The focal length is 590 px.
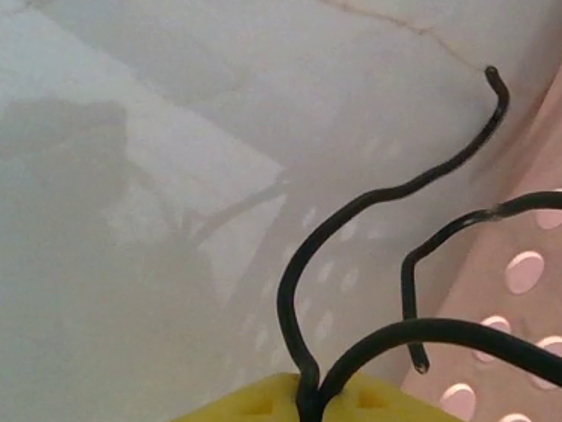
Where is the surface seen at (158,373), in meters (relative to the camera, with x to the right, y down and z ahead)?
(-0.025, 0.033, 0.122)

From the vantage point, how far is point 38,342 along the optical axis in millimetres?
114

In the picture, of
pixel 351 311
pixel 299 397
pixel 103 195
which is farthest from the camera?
pixel 351 311

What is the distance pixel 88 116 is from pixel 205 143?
23mm

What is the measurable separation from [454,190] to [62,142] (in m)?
0.088

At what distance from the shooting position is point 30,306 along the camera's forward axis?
0.113 m

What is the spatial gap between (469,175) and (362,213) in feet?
0.098

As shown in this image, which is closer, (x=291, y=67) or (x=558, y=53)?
(x=291, y=67)

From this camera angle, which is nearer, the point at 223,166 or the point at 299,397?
the point at 299,397

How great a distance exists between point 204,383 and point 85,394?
24mm

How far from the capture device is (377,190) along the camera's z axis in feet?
0.445

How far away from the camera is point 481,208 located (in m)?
0.144

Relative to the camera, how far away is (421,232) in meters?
0.139

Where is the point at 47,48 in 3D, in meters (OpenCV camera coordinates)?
(-0.043, -0.030, 0.109)

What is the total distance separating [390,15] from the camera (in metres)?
0.133

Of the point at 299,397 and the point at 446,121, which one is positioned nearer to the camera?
the point at 299,397

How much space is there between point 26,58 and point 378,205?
7.9 cm

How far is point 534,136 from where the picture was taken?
0.143m

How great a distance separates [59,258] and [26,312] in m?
0.011

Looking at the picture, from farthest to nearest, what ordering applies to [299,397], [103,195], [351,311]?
1. [351,311]
2. [103,195]
3. [299,397]

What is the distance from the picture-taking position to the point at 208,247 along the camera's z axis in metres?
0.124

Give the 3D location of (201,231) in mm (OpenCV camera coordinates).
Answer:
(-16, 4, 123)

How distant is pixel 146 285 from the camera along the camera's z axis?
0.120m
